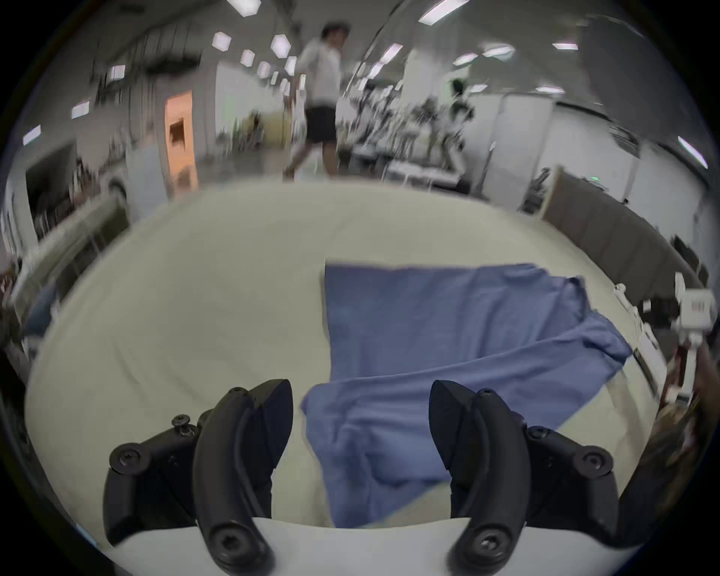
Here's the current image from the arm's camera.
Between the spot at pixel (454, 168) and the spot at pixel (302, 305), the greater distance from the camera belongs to the spot at pixel (454, 168).
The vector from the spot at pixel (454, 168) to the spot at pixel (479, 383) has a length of 274 centimetres.
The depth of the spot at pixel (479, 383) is 21 centimetres.
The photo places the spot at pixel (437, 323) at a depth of 28 centimetres.
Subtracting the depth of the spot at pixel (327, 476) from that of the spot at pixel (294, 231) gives 31 centimetres.
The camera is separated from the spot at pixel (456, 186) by 221 centimetres.
